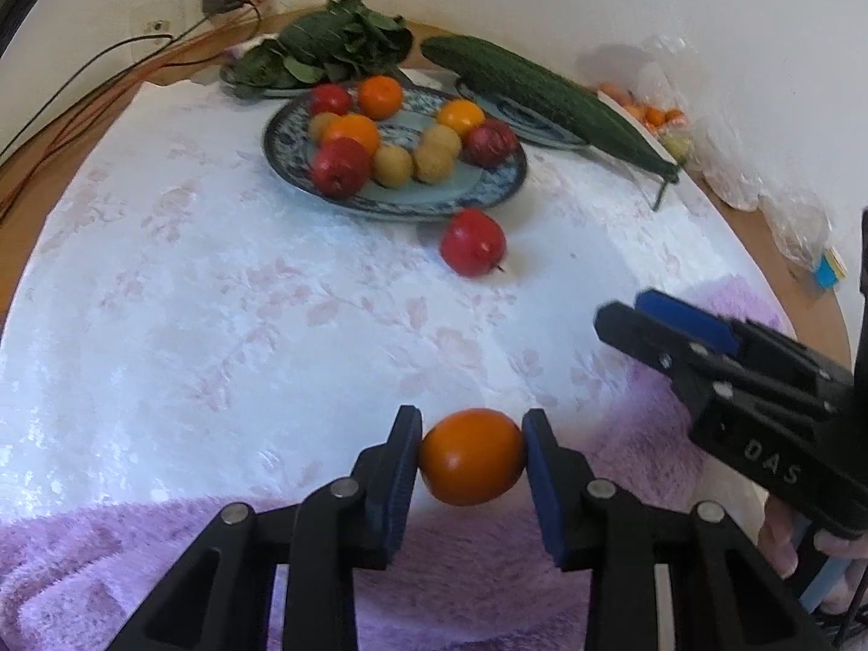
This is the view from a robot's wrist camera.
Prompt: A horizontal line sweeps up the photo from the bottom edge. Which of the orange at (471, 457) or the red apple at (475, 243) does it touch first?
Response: the orange

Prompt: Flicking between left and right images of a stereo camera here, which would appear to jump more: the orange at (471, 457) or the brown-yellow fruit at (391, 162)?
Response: the orange

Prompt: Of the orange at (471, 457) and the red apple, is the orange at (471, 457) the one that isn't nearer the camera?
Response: no

